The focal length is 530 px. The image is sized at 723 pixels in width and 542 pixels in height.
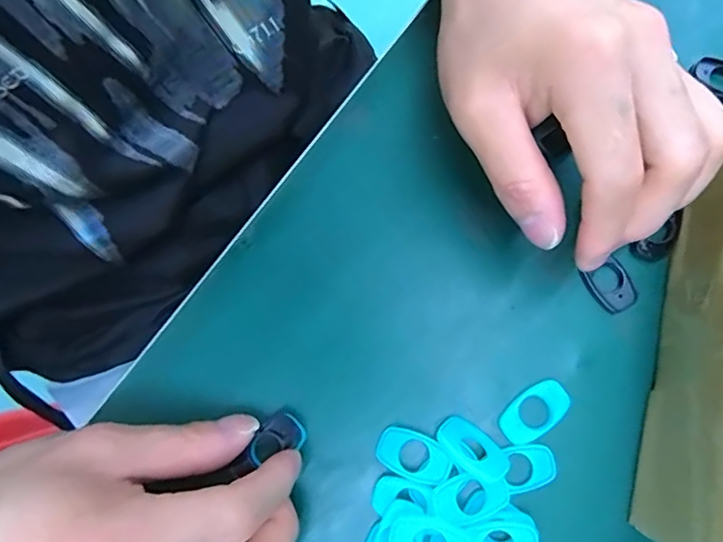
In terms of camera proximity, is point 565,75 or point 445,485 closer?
point 565,75

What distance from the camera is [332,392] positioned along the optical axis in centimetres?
24.2

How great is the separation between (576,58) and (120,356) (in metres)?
0.325

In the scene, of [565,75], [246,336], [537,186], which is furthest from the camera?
[246,336]

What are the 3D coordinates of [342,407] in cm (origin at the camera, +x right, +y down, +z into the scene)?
(-0.8, 6.1, 24.0)

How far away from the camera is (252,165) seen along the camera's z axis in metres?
0.344

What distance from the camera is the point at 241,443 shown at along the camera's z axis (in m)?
0.219

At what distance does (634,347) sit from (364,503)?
14.0 centimetres

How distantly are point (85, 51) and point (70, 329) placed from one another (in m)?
0.184

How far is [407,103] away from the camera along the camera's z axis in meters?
0.261

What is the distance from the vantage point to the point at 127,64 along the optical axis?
0.263 metres

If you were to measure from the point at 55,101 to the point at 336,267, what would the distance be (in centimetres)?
14.5

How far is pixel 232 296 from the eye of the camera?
0.254m

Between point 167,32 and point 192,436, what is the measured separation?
19.6cm

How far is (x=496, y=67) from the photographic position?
0.583 ft

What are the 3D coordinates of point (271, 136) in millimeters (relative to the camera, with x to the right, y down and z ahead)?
(-55, -84, 343)

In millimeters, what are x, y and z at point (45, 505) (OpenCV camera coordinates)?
(-94, 71, 170)

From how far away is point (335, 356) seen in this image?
24.9cm

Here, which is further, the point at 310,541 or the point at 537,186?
the point at 310,541

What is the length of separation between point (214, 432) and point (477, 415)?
4.31 inches

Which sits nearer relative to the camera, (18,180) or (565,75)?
(565,75)

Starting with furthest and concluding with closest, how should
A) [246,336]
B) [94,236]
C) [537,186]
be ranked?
[94,236]
[246,336]
[537,186]

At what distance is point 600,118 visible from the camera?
0.159 metres
